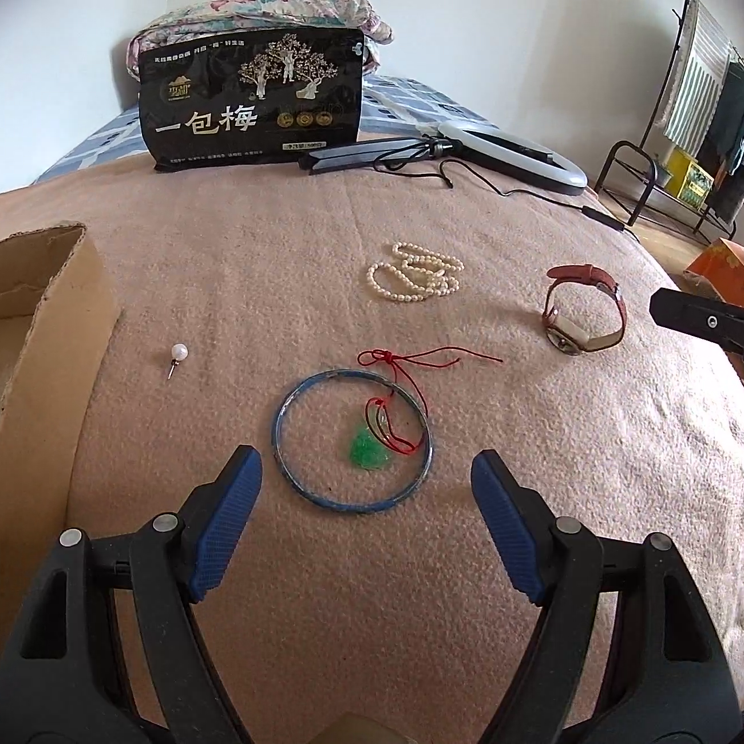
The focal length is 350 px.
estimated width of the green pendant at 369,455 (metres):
0.018
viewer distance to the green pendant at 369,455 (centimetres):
14.9
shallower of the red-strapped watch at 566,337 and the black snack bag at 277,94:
red-strapped watch
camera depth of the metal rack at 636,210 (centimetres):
122.4
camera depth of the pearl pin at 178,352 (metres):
0.165
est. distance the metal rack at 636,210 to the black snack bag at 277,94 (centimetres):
177.6
